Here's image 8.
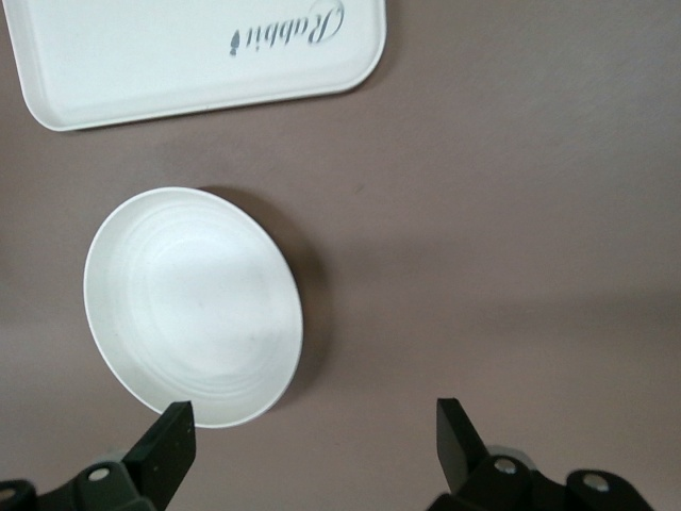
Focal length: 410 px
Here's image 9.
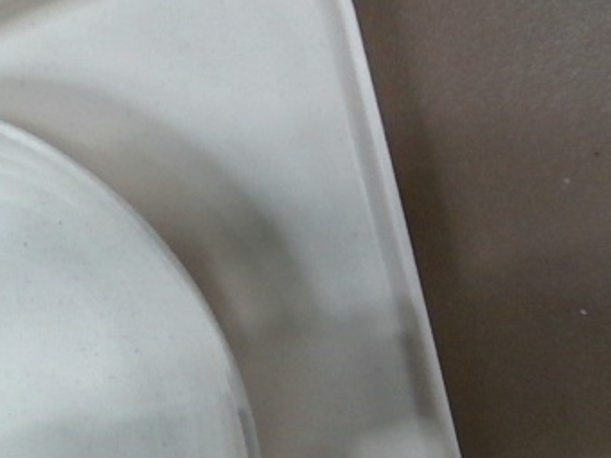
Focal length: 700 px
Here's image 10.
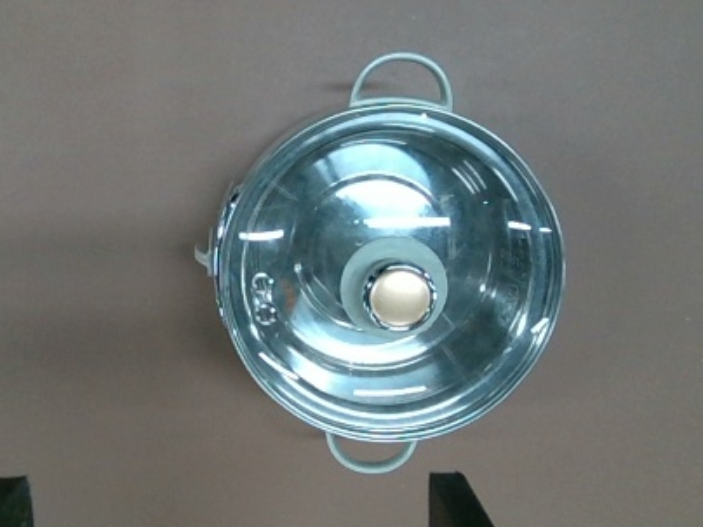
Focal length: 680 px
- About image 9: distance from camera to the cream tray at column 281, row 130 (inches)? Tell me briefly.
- Somewhere near 7.1 inches.
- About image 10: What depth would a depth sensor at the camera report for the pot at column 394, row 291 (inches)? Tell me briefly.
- Somewhere near 16.9 inches.
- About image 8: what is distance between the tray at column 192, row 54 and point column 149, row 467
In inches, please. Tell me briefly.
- That's roughly 11.2 inches.
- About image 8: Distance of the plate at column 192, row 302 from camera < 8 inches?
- no
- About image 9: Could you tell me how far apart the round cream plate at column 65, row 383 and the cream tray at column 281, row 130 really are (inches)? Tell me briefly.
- Best guess: 4.0 inches.
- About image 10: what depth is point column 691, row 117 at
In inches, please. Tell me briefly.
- Point column 691, row 117 sits about 24.0 inches away.
